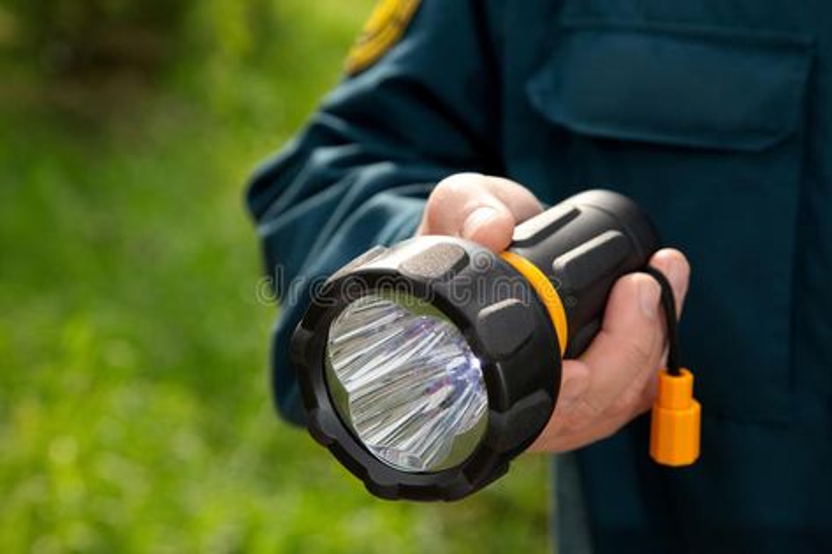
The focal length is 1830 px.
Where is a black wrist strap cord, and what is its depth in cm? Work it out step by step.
Position in the image: (674, 394)
Edge pixels: (660, 271), (678, 466)
Span in the image = √((678 − 660)² + (466 − 271)²) = 196 px
Physical span ≈ 7.4 cm
Distance = focal length × physical span ÷ span in the image = 1830 × 7.4 ÷ 196 = 69.1 cm
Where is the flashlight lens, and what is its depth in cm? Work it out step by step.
Position in the image: (407, 382)
Edge pixels: (354, 303), (458, 463)
Span in the image = √((458 − 354)² + (463 − 303)²) = 191 px
Physical span ≈ 6.6 cm
Distance = focal length × physical span ÷ span in the image = 1830 × 6.6 ÷ 191 = 63.2 cm
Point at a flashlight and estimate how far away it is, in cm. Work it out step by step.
Position in the image: (458, 345)
Edge pixels: (317, 440), (644, 215)
Span in the image = √((644 − 317)² + (440 − 215)²) = 397 px
Physical span ≈ 13.6 cm
Distance = focal length × physical span ÷ span in the image = 1830 × 13.6 ÷ 397 = 62.7 cm
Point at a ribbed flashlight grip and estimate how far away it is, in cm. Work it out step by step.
Position in the image: (586, 254)
Edge pixels: (567, 356), (607, 190)
Span in the image = √((607 − 567)² + (356 − 190)²) = 171 px
Physical span ≈ 6.1 cm
Distance = focal length × physical span ÷ span in the image = 1830 × 6.1 ÷ 171 = 65.3 cm
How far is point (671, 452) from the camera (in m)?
0.70
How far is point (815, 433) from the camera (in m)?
0.77
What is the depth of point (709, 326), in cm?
77.2
